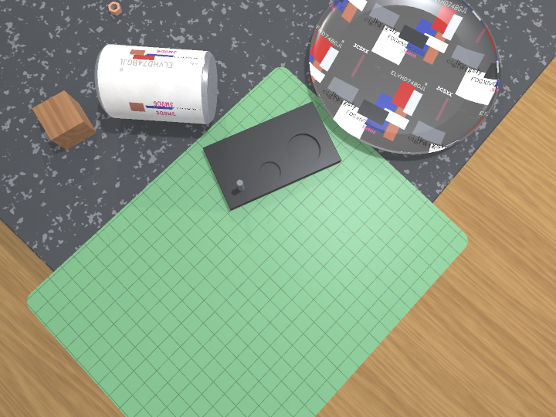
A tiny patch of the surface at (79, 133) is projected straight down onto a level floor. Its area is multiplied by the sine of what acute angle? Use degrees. approximately 0 deg
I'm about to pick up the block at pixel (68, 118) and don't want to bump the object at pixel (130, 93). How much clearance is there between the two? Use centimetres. approximately 2.6 centimetres
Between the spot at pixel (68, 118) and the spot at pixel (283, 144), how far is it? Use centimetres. approximately 23.1 centimetres
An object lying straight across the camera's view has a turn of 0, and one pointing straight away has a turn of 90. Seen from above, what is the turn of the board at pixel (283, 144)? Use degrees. approximately 25 deg
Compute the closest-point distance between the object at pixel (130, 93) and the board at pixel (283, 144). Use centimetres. approximately 2.1 centimetres
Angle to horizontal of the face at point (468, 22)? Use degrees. approximately 23 deg
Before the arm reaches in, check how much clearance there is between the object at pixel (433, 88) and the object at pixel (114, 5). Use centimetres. approximately 23.1 centimetres
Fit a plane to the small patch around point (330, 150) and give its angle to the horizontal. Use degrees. approximately 0 deg
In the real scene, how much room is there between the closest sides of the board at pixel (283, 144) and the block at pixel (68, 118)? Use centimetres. approximately 12.4 centimetres
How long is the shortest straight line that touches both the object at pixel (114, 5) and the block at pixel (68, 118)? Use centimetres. approximately 11.8 centimetres
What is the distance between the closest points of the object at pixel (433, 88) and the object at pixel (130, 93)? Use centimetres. approximately 10.6 centimetres
